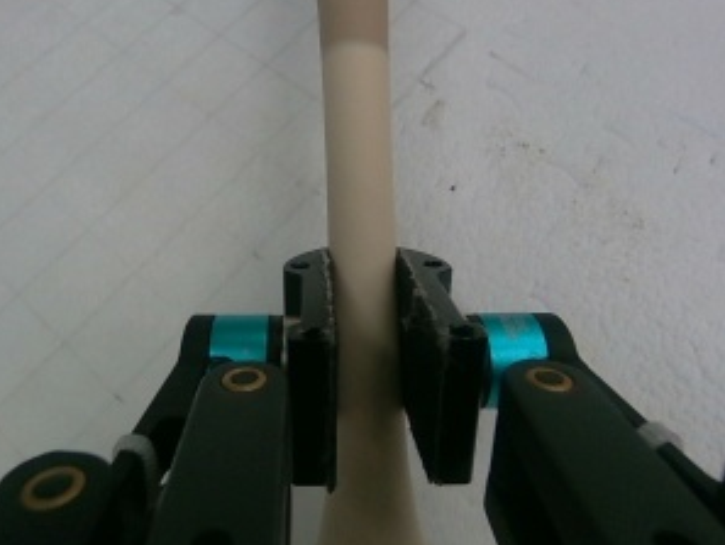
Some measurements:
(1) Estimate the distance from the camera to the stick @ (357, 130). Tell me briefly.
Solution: The stick @ (357, 130) appears at a camera distance of 10.1 centimetres.
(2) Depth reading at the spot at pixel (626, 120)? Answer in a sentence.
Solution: The distance between the lens and the spot at pixel (626, 120) is 15.5 centimetres.
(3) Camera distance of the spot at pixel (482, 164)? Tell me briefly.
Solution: The depth of the spot at pixel (482, 164) is 14.7 centimetres.
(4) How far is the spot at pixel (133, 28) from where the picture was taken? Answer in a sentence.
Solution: Along the camera's viewing axis, the spot at pixel (133, 28) is 16.1 centimetres out.
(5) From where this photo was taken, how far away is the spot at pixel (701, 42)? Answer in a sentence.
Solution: The spot at pixel (701, 42) lies at roughly 16.6 centimetres from the camera.
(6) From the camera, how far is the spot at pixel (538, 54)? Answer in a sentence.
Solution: The camera is separated from the spot at pixel (538, 54) by 16.2 centimetres.
